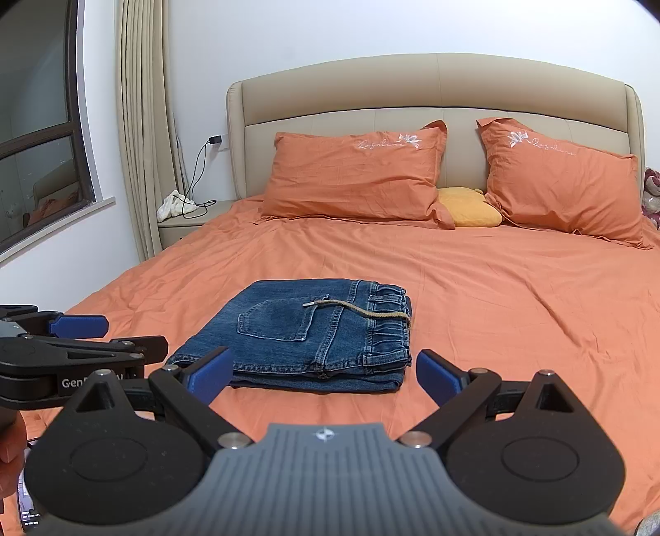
Can you estimate how far the point at (373, 219) is from the point at (243, 89) in cm? A rough figure will do. Leave out the unit.
Answer:
102
Quick sanity check: the point at (243, 89) more than 60 centimeters out from the camera?
Answer:
yep
Check whether the distance from the camera to the point at (522, 57) exceeds 180 centimeters.
Answer:
nope
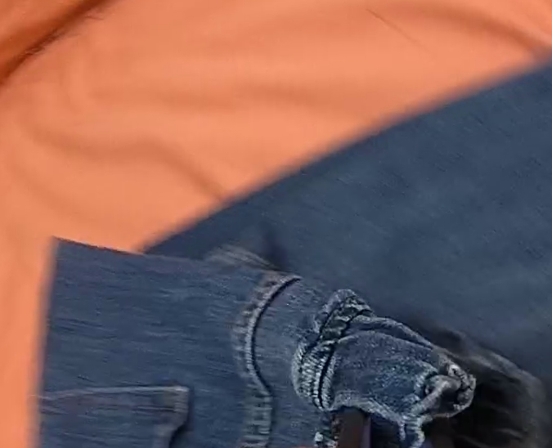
Can you estimate how far the point at (204, 199) is from the point at (6, 133) in cm? A rough figure will do. Leave out the unit.
Answer:
46
Quick sanity check: the point at (492, 27) more than 18 centimeters out from the camera?
Answer:
yep
Check whether the distance from the camera to the point at (435, 168) exceeds 50 centimeters.
Answer:
nope
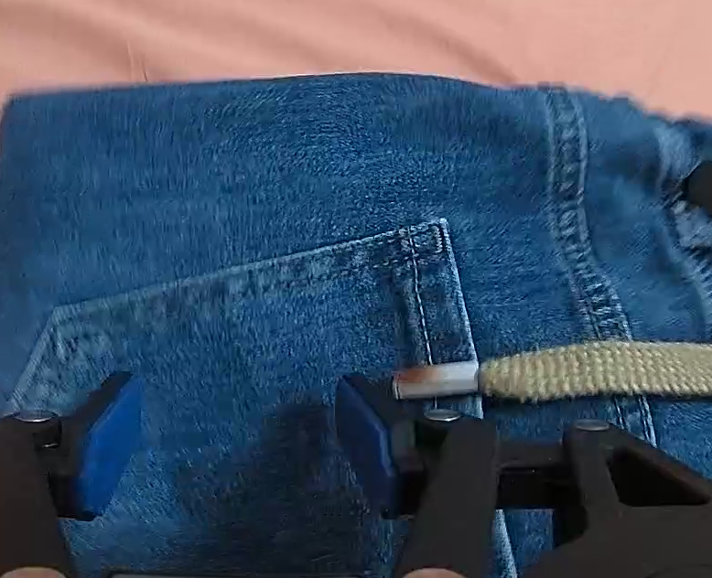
Can you estimate how far the point at (495, 26) is from the point at (427, 46) in cm? A rough figure will do. Leave out the unit.
Answer:
8
Quick sanity check: the point at (600, 538) more than 16 centimeters out from the camera?
Answer:
nope
Check whether the distance from the camera to the point at (469, 151) exceeds 29 centimeters.
Answer:
nope
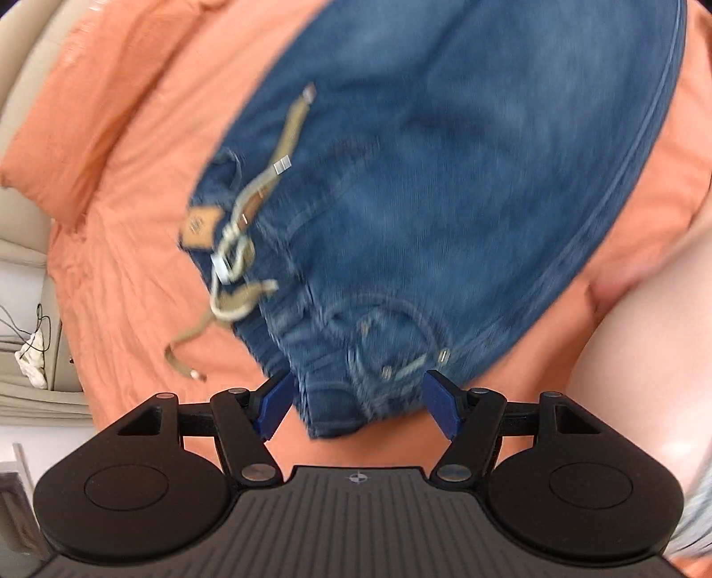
Can you estimate how far the point at (328, 209) is from the point at (446, 50) in cm? A rough figure will do. Leave out the unit.
Answer:
17
Quick sanity check: the point at (446, 50) more than 40 centimeters out from the camera?
Answer:
nope
Check whether the distance from the camera to the point at (443, 468) exceeds 10 centimeters.
Answer:
nope
